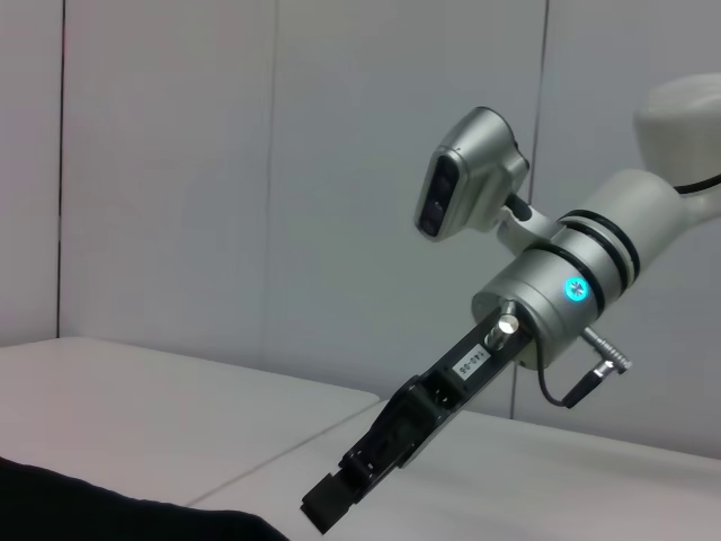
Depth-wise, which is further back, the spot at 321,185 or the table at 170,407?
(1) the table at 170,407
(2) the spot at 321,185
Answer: (2)
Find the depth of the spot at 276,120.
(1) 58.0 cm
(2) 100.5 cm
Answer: (2)
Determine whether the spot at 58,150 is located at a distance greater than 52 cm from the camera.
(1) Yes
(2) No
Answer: (1)
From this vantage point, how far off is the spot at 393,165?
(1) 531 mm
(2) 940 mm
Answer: (2)
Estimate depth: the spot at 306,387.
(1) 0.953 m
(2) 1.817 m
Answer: (1)
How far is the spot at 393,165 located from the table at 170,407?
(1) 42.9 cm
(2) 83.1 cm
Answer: (1)
